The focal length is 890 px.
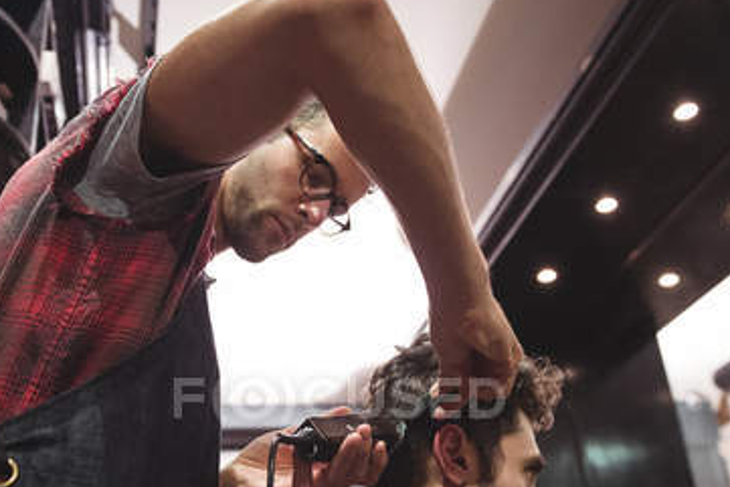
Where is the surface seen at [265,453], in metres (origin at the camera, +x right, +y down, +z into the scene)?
(-0.16, 0.34, 1.41)

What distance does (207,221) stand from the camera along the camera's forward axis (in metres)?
0.99

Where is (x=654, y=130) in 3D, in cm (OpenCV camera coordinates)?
(112, -44, 350)

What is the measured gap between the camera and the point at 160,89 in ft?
2.73

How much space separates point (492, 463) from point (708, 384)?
7.14 metres

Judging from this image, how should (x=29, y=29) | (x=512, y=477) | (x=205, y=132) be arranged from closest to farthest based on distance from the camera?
1. (x=205, y=132)
2. (x=512, y=477)
3. (x=29, y=29)

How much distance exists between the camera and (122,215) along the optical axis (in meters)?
0.90

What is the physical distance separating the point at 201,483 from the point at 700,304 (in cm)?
478

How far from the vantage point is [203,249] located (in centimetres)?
100

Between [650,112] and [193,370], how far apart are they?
2.82m

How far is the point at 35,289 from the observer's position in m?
0.87

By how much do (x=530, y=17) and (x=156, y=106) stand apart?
3.28 m

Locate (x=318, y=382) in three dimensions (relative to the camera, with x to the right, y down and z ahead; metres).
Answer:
(-0.38, 1.13, 7.13)

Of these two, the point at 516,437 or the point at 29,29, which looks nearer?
the point at 516,437

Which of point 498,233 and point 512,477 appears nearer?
point 512,477

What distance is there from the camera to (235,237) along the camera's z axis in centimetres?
114

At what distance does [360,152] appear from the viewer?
80 centimetres

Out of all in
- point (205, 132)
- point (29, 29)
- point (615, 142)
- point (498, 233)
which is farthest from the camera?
point (498, 233)

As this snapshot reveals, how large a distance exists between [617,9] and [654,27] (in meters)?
0.14

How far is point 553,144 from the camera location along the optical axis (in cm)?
363

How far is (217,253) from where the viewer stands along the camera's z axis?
1.13 m

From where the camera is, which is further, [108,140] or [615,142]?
[615,142]

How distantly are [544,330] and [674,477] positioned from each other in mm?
1032
